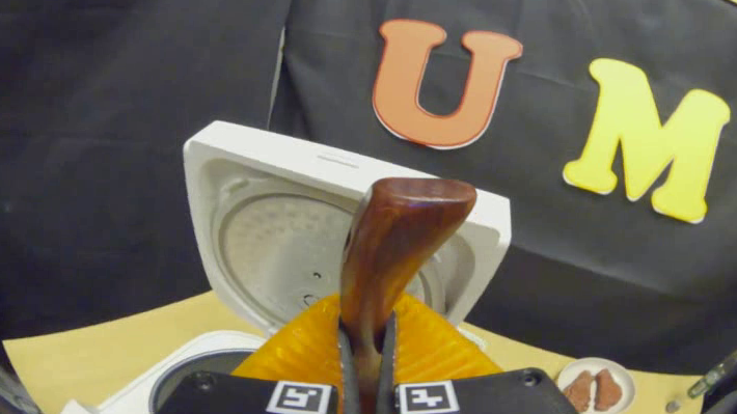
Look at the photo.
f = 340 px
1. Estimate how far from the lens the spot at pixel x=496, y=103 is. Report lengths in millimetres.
Looks like 603 millimetres.
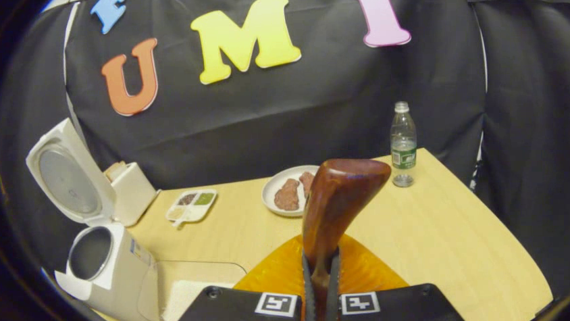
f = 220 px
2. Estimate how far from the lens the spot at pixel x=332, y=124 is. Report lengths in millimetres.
Looks like 688 millimetres.
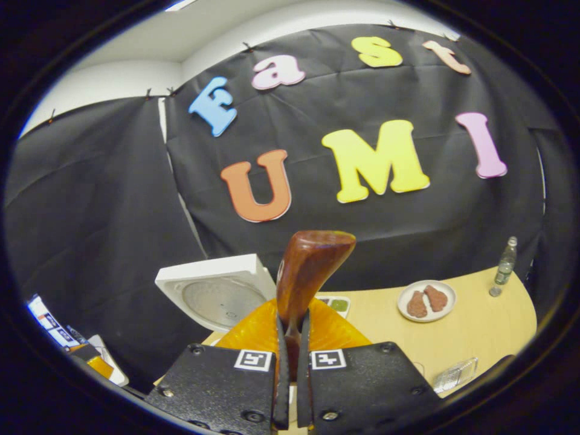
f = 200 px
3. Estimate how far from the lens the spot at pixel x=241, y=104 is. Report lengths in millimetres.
Looks like 713 millimetres.
